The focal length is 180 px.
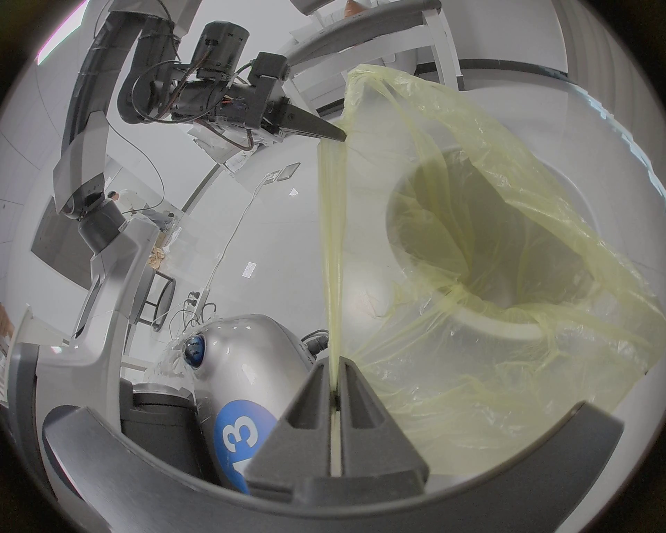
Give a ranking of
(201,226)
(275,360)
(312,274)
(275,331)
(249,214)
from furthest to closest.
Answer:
(201,226) → (249,214) → (312,274) → (275,331) → (275,360)

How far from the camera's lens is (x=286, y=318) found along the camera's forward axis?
492 millimetres

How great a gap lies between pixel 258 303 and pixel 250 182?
1138 millimetres

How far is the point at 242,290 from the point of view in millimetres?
654

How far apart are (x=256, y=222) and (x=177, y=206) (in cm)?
331.8

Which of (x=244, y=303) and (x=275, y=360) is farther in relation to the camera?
(x=244, y=303)

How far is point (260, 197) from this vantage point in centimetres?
98.7

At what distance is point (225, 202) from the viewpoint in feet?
4.572

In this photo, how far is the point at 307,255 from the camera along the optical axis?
561 millimetres

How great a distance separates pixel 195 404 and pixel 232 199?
149.1cm

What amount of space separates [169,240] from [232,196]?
2141mm

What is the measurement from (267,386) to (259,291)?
495mm

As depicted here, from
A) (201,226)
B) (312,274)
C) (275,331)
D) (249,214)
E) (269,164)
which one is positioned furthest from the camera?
(201,226)

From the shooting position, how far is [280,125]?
0.152 m

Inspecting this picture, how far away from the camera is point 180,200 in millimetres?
2679

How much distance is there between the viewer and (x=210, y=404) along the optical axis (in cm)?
15.0

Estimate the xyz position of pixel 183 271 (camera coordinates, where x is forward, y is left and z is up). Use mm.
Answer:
(1189, 1206, -35)

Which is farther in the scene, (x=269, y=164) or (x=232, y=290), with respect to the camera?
(x=269, y=164)

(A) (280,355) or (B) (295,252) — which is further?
(B) (295,252)

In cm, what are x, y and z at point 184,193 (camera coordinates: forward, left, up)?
(268.3, 285.4, 141.8)

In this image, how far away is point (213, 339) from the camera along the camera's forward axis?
19.6cm

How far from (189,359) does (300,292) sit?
0.346 metres

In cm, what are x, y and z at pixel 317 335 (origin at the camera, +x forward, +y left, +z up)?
(42.1, 3.9, -16.7)
